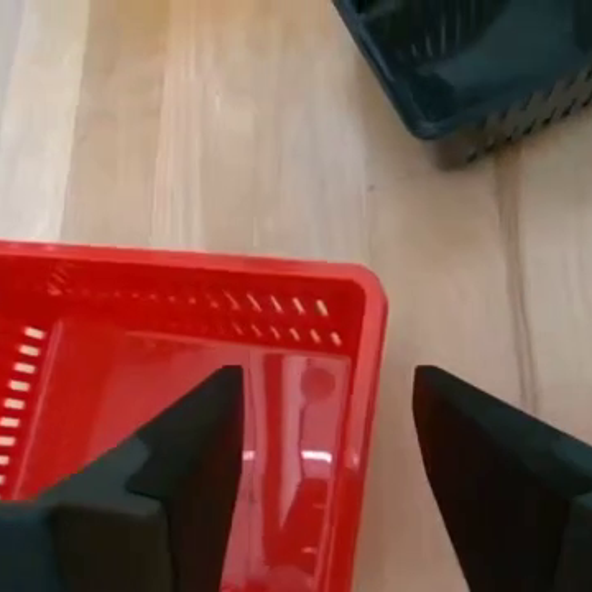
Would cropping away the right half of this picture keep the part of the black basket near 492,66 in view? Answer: no
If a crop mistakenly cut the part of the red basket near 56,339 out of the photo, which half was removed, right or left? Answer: left
